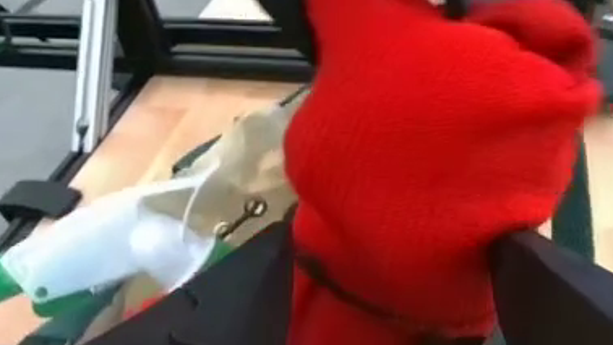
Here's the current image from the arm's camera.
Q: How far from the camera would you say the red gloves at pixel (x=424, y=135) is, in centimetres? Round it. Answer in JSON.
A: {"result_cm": 9}
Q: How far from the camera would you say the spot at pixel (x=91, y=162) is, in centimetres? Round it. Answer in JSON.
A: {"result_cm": 43}
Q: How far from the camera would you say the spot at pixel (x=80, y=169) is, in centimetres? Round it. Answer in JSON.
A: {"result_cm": 43}
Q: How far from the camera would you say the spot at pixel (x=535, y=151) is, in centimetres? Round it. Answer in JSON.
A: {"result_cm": 9}
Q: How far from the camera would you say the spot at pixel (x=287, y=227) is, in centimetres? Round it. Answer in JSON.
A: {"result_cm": 10}
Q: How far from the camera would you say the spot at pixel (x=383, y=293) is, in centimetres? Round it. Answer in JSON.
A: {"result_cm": 11}
